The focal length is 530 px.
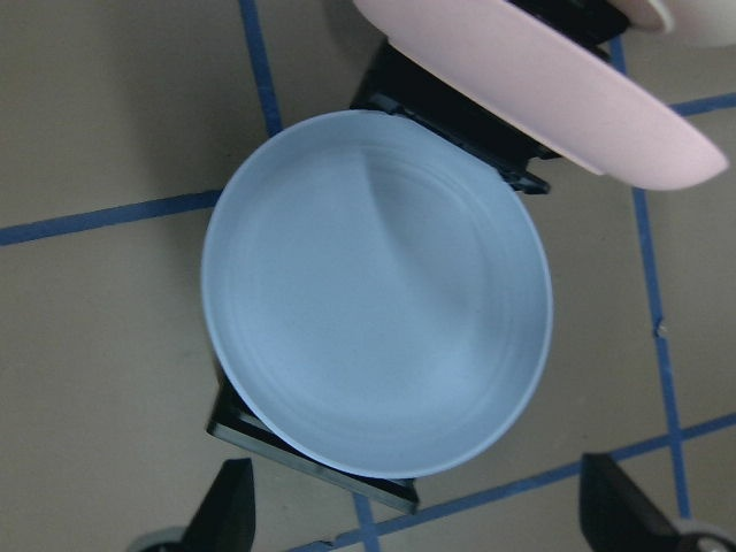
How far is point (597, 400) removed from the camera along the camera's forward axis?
389 millimetres

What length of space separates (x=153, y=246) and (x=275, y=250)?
7.6cm

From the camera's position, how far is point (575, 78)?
16.6 cm

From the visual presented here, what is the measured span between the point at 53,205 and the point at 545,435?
0.353 m

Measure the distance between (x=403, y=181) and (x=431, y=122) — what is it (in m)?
0.055

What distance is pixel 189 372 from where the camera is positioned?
0.328 metres

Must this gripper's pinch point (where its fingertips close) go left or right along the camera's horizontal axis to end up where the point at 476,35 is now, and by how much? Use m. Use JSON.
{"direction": "right", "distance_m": 0.021}

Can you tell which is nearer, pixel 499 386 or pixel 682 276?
pixel 499 386

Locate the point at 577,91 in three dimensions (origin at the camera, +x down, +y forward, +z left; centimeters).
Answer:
(-6.0, 17.0, -6.6)

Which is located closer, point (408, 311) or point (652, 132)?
point (652, 132)

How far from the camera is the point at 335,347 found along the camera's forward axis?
1.038 ft

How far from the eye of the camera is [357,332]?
0.321 m

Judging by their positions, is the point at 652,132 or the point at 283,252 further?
the point at 283,252

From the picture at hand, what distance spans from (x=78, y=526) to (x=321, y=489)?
14.9 centimetres

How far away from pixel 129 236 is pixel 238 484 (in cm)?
22.6

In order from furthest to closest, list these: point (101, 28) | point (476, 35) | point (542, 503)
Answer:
point (542, 503)
point (101, 28)
point (476, 35)

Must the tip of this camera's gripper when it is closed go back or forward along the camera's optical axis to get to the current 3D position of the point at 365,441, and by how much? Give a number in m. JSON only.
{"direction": "forward", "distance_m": 0.133}

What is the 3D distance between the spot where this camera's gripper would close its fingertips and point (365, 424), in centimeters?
14.6

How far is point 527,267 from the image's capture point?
32.4 cm

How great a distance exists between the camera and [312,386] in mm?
306

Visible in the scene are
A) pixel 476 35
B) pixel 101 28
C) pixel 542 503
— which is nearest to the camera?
pixel 476 35

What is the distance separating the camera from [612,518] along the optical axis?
126 mm

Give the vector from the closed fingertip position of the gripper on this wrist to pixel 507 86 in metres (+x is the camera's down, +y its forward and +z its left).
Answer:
(-0.122, 0.021, -0.034)

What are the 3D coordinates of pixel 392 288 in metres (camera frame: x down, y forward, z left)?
(0.006, 0.327, -0.013)

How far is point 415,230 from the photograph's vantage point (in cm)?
32.7

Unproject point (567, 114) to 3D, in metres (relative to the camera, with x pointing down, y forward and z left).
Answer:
(-0.055, 0.180, -0.066)
